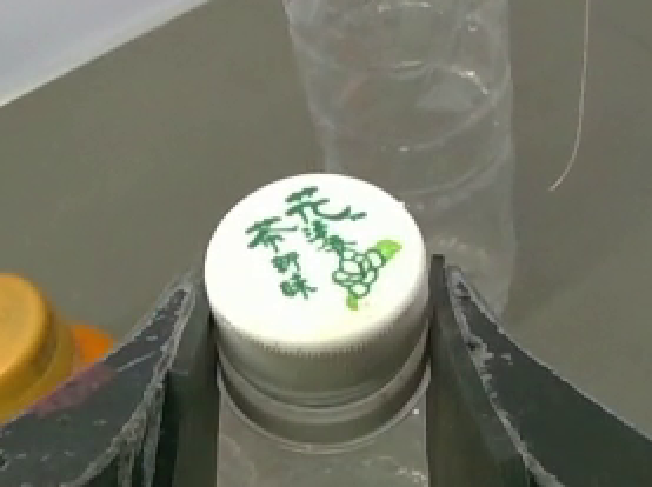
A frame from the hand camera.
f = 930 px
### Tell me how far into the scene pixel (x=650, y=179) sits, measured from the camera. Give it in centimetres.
38.8

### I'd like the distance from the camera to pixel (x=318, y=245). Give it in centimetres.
12.1

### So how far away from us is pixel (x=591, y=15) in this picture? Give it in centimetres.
46.0

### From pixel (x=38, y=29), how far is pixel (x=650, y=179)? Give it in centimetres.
37.8

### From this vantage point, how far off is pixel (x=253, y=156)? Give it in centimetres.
44.1

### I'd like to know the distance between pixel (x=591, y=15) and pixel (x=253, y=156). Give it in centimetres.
18.8

